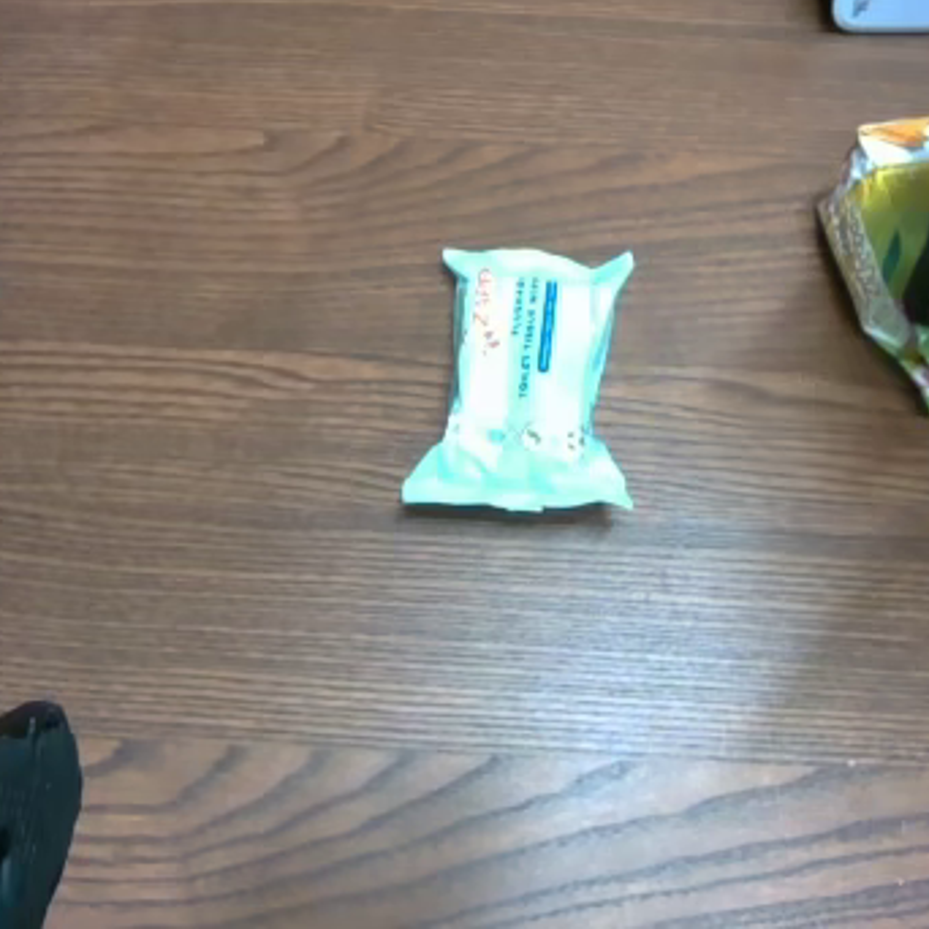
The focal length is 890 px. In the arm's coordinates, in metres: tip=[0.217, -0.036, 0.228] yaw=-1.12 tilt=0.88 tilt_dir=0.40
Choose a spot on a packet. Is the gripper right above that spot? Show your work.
Packet: at (520, 457)
Spot straight below the gripper: (482, 813)
Gap right in the picture ≈ 0.011 m
Gap up in the picture ≈ 0.126 m
Picture right, in the arm's axes = (cos(yaw), sin(yaw)) = (cos(-1.12), sin(-1.12)) = (0.436, -0.900)
Picture up, in the arm's axes = (-sin(yaw), cos(yaw)) = (0.900, 0.436)
Move = gap right × picture right + gap up × picture up = 0.011 × (0.436, -0.900) + 0.126 × (0.900, 0.436) = (0.118, 0.045) m
Goal = tip + move = (0.217, -0.036) + (0.118, 0.045) = (0.335, 0.009) m
Distance to move = √(0.118² + 0.045²) = 0.126 m
Lined up (within 0.02 m)? 0.126 ≥ 0.02, so no
